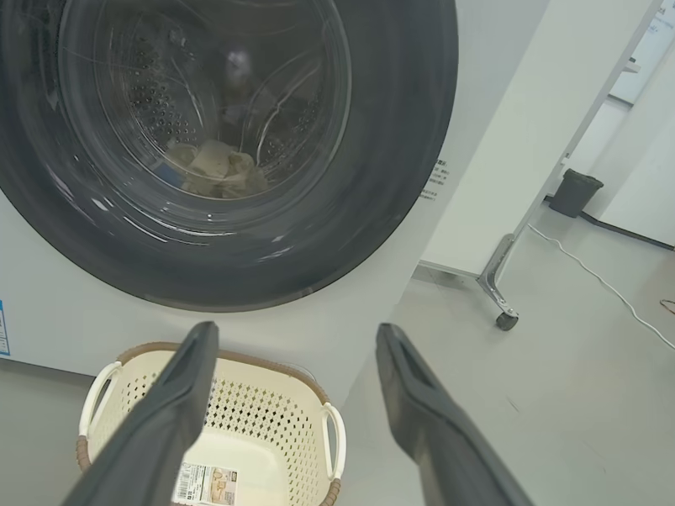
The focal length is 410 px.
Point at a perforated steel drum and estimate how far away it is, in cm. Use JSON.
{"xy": [153, 107], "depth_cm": 45.6}
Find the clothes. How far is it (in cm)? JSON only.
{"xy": [215, 168], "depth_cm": 49.2}
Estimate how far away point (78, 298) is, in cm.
52.0
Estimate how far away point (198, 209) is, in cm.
49.3
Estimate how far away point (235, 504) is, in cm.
51.6
